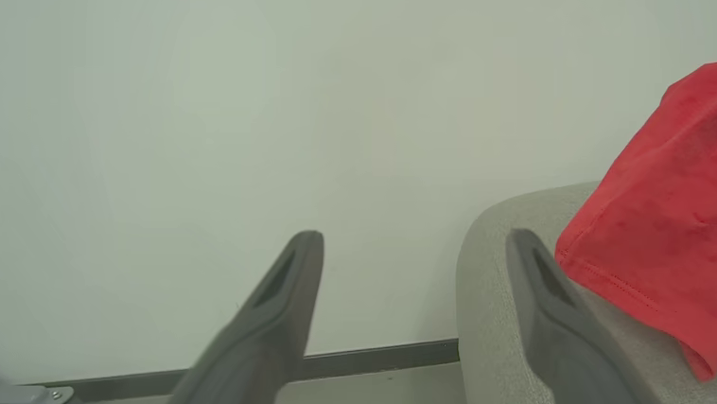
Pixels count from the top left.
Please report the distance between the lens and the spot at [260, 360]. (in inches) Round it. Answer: 3 in
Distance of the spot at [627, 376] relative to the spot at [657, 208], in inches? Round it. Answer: 10 in
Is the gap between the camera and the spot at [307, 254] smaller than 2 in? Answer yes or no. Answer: no
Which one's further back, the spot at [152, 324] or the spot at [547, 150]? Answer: the spot at [152, 324]
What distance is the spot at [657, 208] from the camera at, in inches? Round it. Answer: 11 in
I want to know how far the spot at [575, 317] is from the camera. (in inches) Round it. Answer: 3 in
